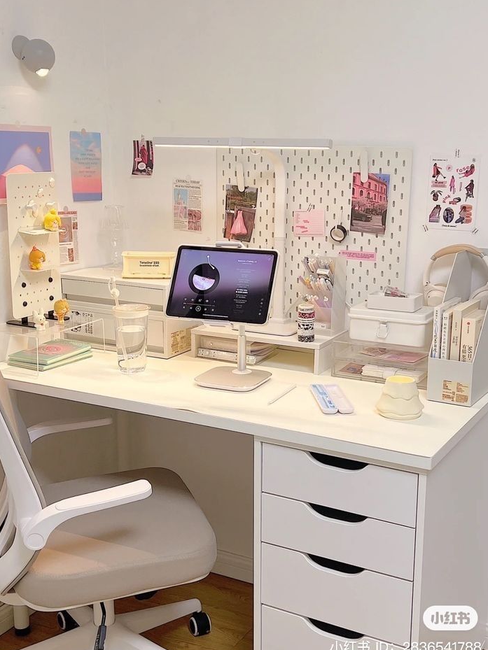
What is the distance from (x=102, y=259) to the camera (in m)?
2.73

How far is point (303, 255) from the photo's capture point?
7.98ft

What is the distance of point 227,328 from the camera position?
2.28 metres

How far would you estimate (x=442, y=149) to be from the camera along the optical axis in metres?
2.17

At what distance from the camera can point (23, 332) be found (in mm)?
2280

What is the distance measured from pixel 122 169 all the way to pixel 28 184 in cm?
52

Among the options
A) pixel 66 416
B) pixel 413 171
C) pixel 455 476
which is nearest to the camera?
pixel 455 476

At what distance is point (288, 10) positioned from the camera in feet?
7.64

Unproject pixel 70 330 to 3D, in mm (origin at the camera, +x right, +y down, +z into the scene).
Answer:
(-552, 18, 2428)

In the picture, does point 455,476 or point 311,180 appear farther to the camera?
point 311,180

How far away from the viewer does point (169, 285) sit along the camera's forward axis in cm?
233

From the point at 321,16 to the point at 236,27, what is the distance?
30 centimetres

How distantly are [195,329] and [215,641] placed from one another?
0.95 metres

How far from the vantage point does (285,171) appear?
2.35m

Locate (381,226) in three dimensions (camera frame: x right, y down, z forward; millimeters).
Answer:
(410, -295, 2282)

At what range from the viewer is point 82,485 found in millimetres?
2116

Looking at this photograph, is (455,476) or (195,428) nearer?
(455,476)

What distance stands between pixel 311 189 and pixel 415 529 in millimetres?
1146

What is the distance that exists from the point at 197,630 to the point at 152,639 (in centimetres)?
14

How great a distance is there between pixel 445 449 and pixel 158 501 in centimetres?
80

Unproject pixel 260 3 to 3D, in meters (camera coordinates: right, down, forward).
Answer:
(0.05, -1.00, 2.37)

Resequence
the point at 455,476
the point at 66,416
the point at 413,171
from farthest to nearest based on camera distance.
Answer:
the point at 66,416, the point at 413,171, the point at 455,476

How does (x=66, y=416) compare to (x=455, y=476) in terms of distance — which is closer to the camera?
(x=455, y=476)
